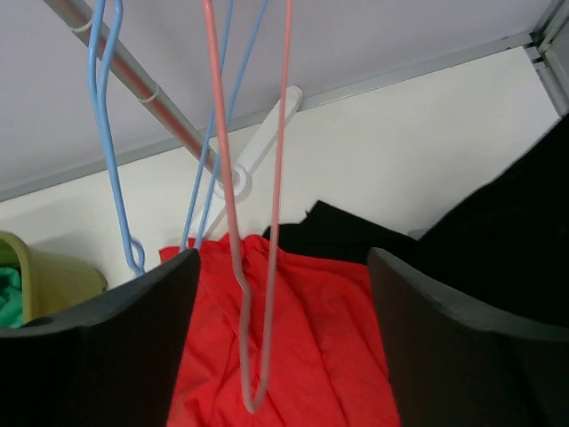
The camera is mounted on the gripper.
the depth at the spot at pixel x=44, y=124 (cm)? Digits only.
53.0
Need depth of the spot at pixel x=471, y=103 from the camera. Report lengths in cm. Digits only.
52.3
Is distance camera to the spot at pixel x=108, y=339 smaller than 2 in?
no
